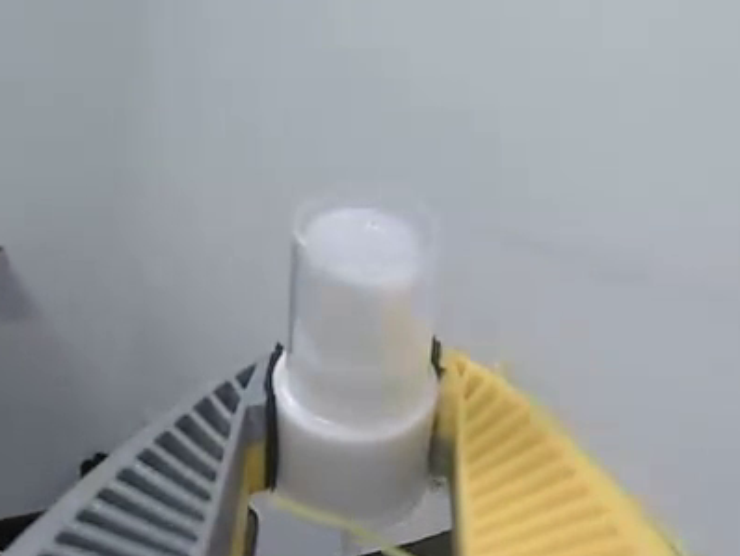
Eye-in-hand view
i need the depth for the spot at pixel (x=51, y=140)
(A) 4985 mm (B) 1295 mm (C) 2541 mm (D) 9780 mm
B
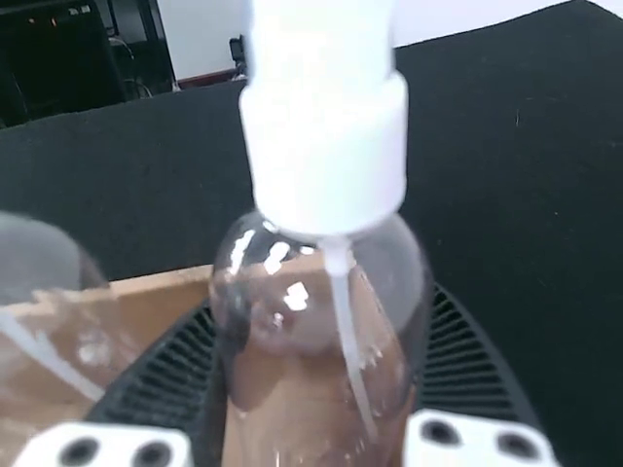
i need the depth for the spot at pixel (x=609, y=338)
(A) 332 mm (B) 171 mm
B
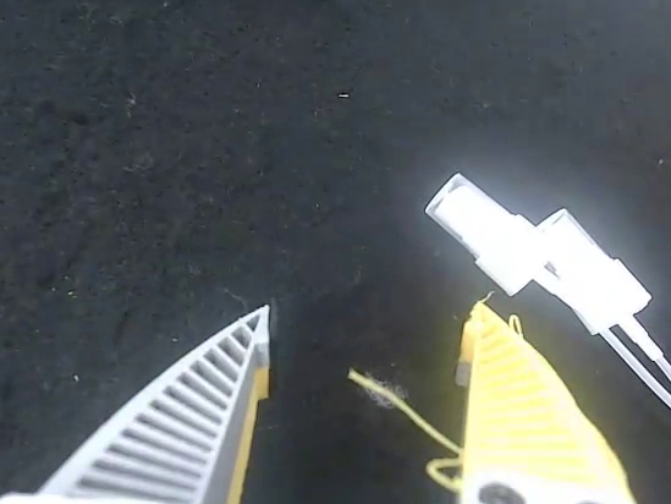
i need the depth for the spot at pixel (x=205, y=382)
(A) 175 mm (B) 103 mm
B
